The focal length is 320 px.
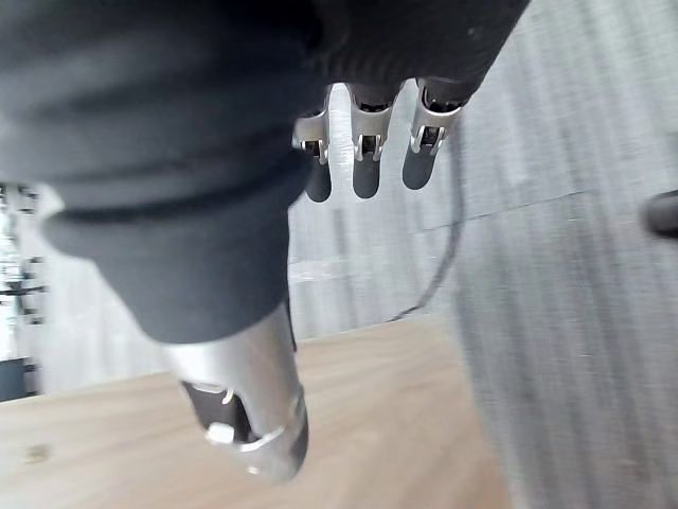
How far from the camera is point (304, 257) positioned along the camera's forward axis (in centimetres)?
89.9

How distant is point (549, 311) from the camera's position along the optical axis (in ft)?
1.788

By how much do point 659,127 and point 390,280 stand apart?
0.502 metres

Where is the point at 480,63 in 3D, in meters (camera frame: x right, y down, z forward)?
(0.036, -0.048, 0.077)

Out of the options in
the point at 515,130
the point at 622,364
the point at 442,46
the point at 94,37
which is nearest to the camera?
the point at 94,37

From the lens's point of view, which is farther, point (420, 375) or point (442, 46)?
point (420, 375)

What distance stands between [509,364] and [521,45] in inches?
23.03

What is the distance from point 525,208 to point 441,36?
603mm

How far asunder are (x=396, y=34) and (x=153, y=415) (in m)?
0.245

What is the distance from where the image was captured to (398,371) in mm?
452

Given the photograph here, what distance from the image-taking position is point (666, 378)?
456 mm

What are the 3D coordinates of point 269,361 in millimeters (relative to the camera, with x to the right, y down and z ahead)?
(-16, 25, 85)

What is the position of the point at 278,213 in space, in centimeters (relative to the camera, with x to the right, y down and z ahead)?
(-1.0, -1.0, 6.1)

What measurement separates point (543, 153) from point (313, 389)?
0.555 meters

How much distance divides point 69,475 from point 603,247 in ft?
2.222

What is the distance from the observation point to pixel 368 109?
0.447ft

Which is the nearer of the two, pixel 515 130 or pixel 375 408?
pixel 375 408

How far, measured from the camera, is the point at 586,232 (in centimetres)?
51.7

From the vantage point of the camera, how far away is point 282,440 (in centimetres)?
10.3

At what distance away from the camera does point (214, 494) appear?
0.739 ft

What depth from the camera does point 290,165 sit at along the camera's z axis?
60 millimetres

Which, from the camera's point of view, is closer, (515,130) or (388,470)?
(388,470)

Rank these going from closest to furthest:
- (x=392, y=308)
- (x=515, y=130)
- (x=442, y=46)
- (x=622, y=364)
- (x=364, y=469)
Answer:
1. (x=442, y=46)
2. (x=364, y=469)
3. (x=622, y=364)
4. (x=515, y=130)
5. (x=392, y=308)
